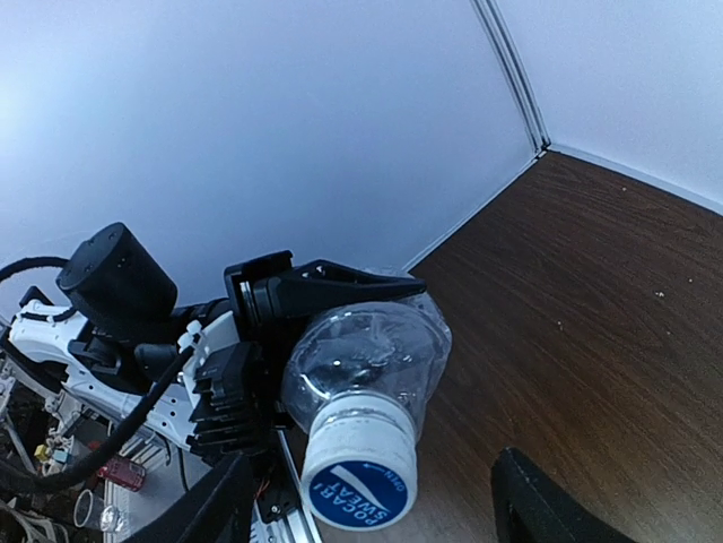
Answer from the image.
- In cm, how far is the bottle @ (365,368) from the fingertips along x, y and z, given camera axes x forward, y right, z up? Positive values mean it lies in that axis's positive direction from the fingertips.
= (3.7, -0.2, 2.1)
